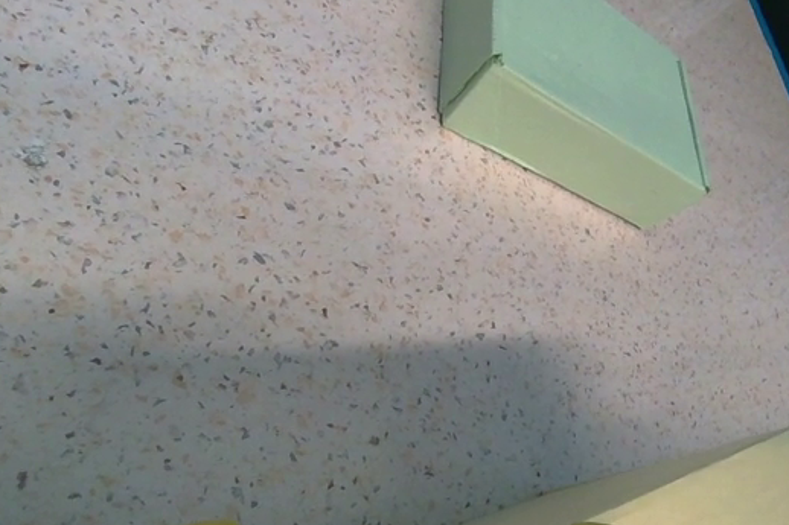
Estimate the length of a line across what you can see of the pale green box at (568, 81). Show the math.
True span ~ 15.7 cm
Endpoints: (443, 17), (699, 148)
Apparent span = sqrt((699 - 443)**2 + (148 - 17)**2) = 288 px
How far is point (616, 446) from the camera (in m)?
0.273
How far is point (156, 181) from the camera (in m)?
0.193
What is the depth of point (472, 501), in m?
0.219
